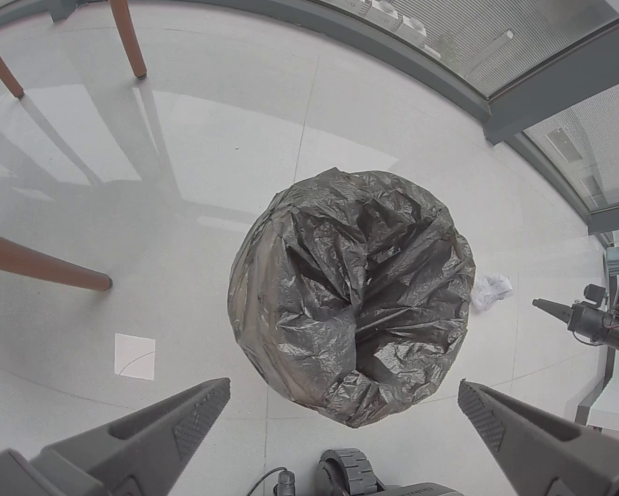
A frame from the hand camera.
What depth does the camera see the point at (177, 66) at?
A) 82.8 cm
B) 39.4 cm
B) 39.4 cm

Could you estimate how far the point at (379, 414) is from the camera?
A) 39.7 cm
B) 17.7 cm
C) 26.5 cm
B) 17.7 cm

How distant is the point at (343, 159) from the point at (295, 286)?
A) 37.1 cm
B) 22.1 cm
A) 37.1 cm

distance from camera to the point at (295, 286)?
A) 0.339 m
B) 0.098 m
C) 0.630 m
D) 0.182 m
D) 0.182 m

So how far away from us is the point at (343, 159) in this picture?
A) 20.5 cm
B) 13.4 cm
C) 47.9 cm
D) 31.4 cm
C) 47.9 cm

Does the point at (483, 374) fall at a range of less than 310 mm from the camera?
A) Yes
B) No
B) No

